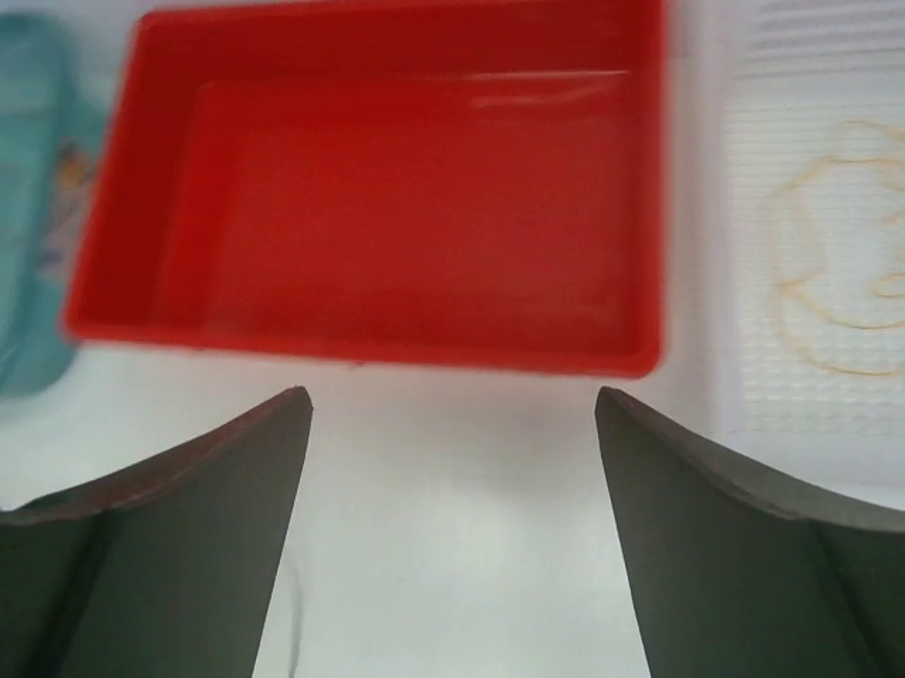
TCP lateral offset to the red plastic tray seen at (406, 182): 44 millimetres left.
the red plastic tray seen at (406, 182) camera range: 489 millimetres.
